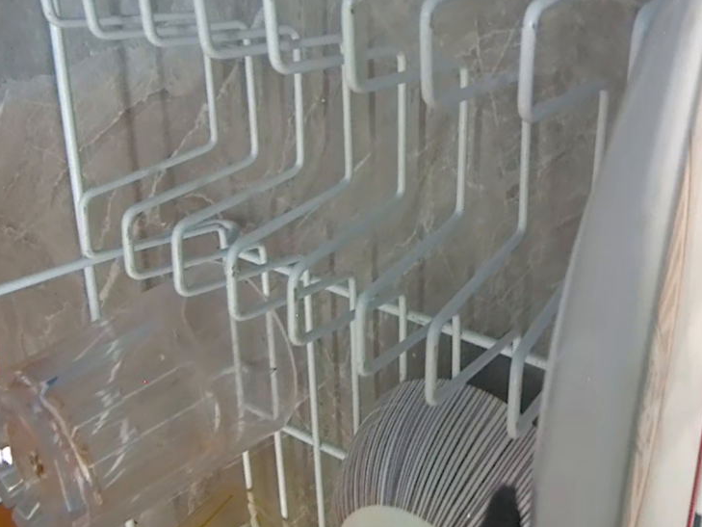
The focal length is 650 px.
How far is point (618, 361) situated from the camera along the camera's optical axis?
0.076 m

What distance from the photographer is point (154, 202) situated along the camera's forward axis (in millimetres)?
391

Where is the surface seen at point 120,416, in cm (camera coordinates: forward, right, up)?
(28.3, -7.7, -4.9)

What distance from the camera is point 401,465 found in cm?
24.5

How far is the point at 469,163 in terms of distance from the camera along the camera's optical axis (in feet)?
0.830

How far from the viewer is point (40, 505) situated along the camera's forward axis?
30.0 centimetres

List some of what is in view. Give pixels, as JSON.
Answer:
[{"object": "lettered plate", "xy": [620, 308]}]

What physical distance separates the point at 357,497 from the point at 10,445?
0.439 ft

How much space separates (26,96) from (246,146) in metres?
0.181

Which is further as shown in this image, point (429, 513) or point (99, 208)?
point (99, 208)

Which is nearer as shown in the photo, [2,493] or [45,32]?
[2,493]

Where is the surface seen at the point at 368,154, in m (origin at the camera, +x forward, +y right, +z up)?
(0.287, 0.009, 0.044)

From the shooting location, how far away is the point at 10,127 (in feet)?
1.545

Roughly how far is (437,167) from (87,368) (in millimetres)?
147

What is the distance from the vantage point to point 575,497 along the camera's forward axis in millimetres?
78

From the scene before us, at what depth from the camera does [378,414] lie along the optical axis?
0.892 ft

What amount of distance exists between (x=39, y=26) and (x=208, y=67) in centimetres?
13.7

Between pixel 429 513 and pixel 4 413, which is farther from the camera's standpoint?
pixel 4 413
